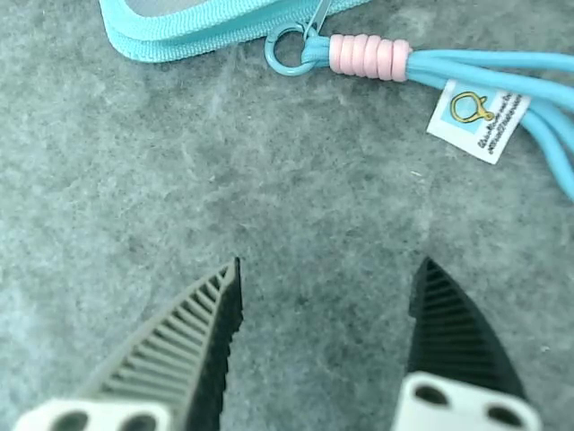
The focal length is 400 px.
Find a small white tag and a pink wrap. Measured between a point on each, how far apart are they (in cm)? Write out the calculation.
Small white tag: pixel (475, 109), depth ≈ 14.7 cm
Pink wrap: pixel (369, 56), depth ≈ 14.7 cm
Gap across the image ≈ 4.3 cm
Depth gap = 14.7 − 14.7 = 0.0 cm
Straight-line distance = √(gap across the image² + depth gap²) = √(4.3² + 0.0²) = 4.3 cm
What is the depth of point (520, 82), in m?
0.135
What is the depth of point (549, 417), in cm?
12.9
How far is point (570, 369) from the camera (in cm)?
12.9
